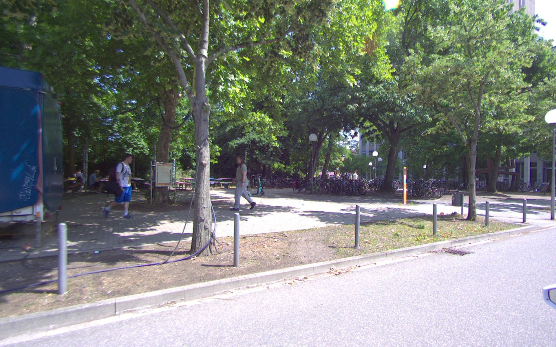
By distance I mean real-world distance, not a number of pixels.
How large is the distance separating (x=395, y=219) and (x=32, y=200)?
881 centimetres

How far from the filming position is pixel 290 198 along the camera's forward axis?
50.1 feet

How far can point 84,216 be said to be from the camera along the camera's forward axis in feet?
28.2

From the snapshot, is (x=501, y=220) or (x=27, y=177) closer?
(x=27, y=177)

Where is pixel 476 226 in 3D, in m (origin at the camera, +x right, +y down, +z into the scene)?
(5.47, 1.37, 7.96)

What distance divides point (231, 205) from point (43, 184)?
6.74 m

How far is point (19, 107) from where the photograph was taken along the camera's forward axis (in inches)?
194

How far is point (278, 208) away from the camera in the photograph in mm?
10760

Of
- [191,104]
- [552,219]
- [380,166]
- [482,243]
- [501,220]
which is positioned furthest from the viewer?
[380,166]

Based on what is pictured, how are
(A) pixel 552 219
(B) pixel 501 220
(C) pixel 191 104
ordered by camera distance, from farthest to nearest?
(A) pixel 552 219 → (B) pixel 501 220 → (C) pixel 191 104

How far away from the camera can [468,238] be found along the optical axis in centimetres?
711

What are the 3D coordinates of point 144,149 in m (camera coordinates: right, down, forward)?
(-9.26, -1.75, 19.40)

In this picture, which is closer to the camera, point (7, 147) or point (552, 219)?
point (7, 147)

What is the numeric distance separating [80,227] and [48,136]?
223 centimetres

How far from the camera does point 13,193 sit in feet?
16.0

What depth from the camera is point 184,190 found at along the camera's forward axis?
19106mm

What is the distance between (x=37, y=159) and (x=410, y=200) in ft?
51.2

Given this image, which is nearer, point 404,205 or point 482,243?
point 482,243

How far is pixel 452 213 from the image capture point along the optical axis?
10.4m

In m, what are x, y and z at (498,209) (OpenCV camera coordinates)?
(9.70, 1.44, 12.68)

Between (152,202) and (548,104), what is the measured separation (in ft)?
60.3

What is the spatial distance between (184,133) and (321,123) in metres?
10.1

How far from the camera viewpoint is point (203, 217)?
476cm
